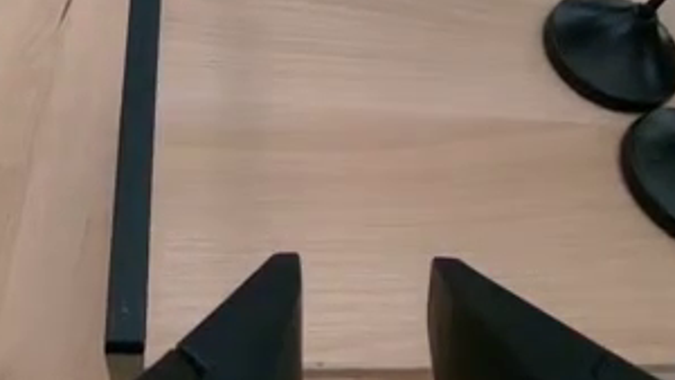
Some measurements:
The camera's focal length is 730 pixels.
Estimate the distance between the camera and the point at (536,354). 7.5 centimetres
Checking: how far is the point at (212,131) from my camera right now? 27.6 centimetres
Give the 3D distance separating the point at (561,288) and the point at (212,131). 14.5 centimetres
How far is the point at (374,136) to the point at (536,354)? 22.3 centimetres
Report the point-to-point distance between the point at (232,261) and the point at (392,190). 7.0 centimetres
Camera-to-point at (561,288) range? 28.1 centimetres
